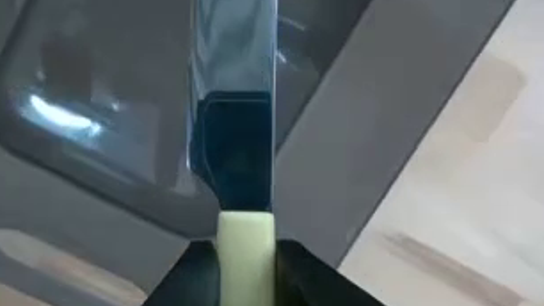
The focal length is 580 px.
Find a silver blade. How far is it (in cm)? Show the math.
Position in the image: (217, 45)
Endpoints: (193, 32), (275, 34)
Size in the image = sqrt((275 - 193)^2 + (34 - 32)^2) = 82 px
Physical size: about 1.5 cm
Depth = focal length * physical size / size in the image = 580 * 1.5 / 82 = 10.6 cm
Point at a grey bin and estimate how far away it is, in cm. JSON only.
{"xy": [32, 141], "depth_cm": 24.4}
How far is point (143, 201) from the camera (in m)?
0.256
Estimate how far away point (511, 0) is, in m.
0.245
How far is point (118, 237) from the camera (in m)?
0.259
